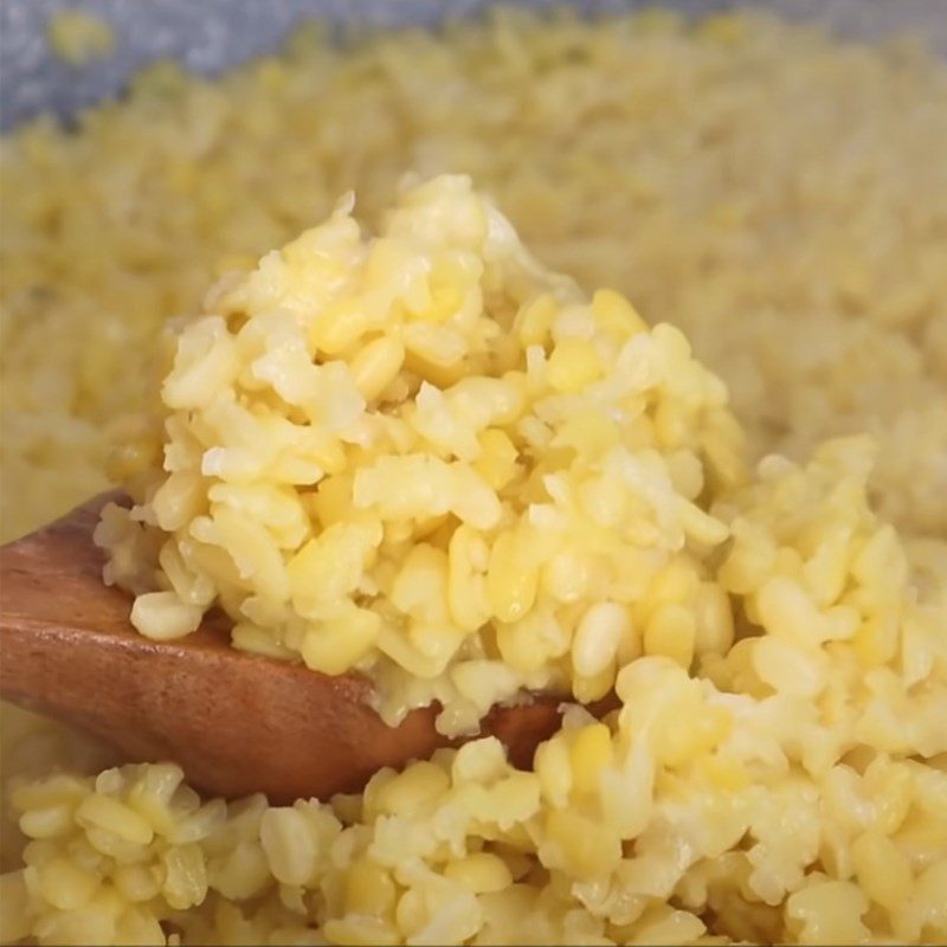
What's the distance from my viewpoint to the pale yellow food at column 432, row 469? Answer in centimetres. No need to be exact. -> Estimated at 17 centimetres.
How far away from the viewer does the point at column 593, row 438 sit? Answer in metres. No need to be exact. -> 0.17 metres, roughly.
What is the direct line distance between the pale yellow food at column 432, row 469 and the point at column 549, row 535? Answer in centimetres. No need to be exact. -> Roughly 1 centimetre.
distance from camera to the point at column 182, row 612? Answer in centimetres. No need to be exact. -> About 17 centimetres.
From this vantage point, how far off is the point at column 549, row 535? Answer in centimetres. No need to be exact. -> It's roughly 17 centimetres from the lens.
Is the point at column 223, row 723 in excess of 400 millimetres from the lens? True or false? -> false
